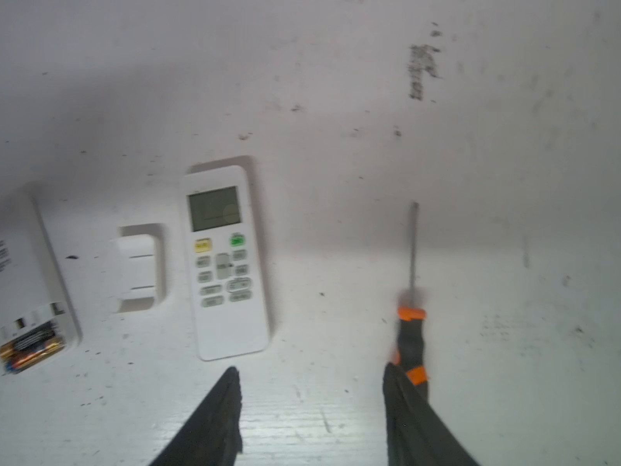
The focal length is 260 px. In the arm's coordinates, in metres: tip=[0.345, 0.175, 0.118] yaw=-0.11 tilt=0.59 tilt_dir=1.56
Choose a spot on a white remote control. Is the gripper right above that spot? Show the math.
White remote control: at (228, 299)
Where the gripper would land: (320, 318)
Offset right in the image ~ -0.065 m
Offset up in the image ~ 0.015 m
Image right, in the arm's axes = (cos(yaw), sin(yaw)) = (cos(-0.11), sin(-0.11)) = (0.994, -0.110)
Image up, in the arm's axes = (-sin(yaw), cos(yaw)) = (0.110, 0.994)
Move = offset right * image right + offset up * image up = -0.065 * (0.994, -0.110) + 0.015 * (0.110, 0.994) = (-0.063, 0.022) m
New position = tip + move = (0.345, 0.175) + (-0.063, 0.022) = (0.282, 0.197) m
Distance to move = sqrt((-0.063)**2 + 0.022**2) = 0.067 m
Lined up (within 0.02 m)? 0.067 >= 0.02, so no
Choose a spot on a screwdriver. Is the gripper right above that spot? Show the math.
Screwdriver: at (409, 360)
Where the gripper would land: (320, 318)
Offset right in the image ~ 0.062 m
Offset up in the image ~ -0.024 m
Image right, in the arm's axes = (cos(yaw), sin(yaw)) = (cos(-0.11), sin(-0.11)) = (0.994, -0.110)
Image up, in the arm's axes = (-sin(yaw), cos(yaw)) = (0.110, 0.994)
Move = offset right * image right + offset up * image up = 0.062 * (0.994, -0.110) + (-0.024) * (0.110, 0.994) = (0.059, -0.031) m
New position = tip + move = (0.345, 0.175) + (0.059, -0.031) = (0.404, 0.144) m
Distance to move = sqrt(0.059**2 + (-0.031)**2) = 0.067 m
Lined up (within 0.02 m)? 0.067 >= 0.02, so no
